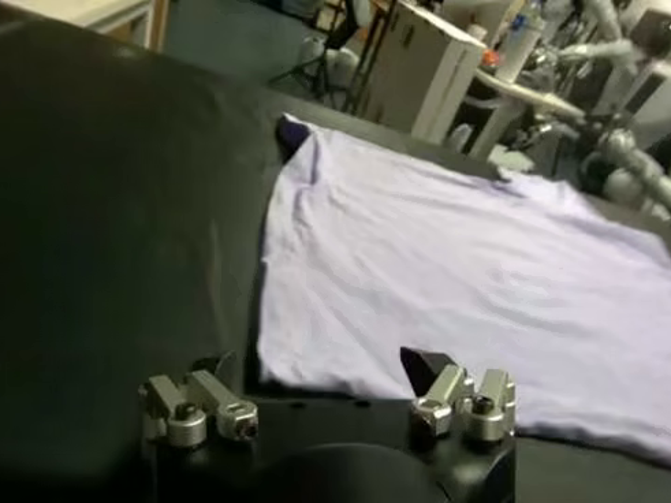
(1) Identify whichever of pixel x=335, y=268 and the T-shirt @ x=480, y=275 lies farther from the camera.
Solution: The T-shirt @ x=480, y=275 is more distant.
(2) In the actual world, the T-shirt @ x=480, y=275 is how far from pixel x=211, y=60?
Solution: Close to 355.8 centimetres.
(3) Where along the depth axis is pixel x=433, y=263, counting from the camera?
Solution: 39.2 centimetres, roughly.
